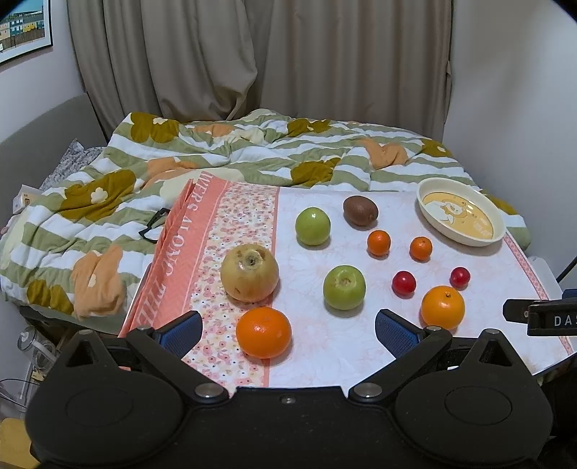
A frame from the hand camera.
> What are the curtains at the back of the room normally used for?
They are normally used to cover a window and block light or give privacy.
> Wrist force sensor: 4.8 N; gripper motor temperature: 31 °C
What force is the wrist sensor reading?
4.8 N
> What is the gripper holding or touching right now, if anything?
Nothing
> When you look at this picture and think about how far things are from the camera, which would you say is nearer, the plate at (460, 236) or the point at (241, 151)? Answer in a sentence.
The plate at (460, 236) is nearer.
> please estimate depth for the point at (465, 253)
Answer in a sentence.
The depth is 39.0 cm.
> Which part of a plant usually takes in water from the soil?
The roots usually take in water from the soil.
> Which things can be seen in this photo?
There are round fruits in several colours, a shallow round dish, a table with a patterned cloth, a bed with a leafy cover, curtains and part of a framed picture.
